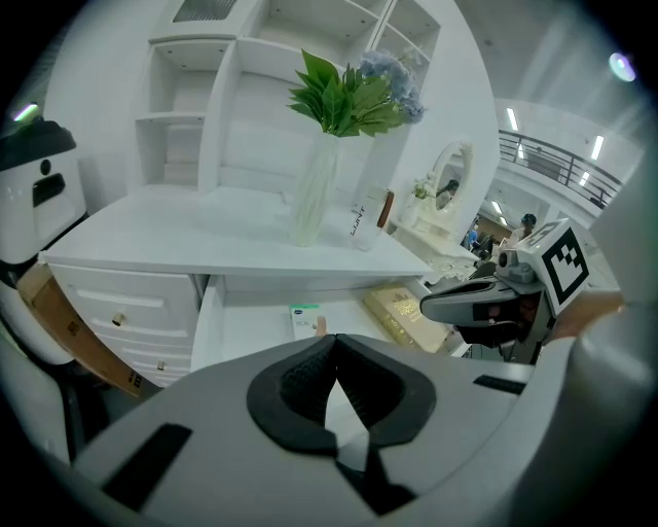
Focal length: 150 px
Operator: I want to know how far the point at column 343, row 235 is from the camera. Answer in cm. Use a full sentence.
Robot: Looking through the camera, the point at column 343, row 235 is about 44.4 centimeters away.
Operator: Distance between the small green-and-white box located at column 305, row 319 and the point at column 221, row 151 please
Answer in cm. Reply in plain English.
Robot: Straight-line distance, the small green-and-white box located at column 305, row 319 to the point at column 221, row 151: 71.4 centimeters.
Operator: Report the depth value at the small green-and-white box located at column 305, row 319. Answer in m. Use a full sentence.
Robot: The camera is separated from the small green-and-white box located at column 305, row 319 by 0.295 meters.
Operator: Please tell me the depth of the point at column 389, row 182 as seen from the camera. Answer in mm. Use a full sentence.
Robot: The point at column 389, row 182 appears at a camera distance of 620 millimeters.
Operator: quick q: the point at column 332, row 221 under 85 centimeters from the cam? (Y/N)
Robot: Y
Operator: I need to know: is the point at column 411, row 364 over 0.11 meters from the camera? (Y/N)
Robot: N
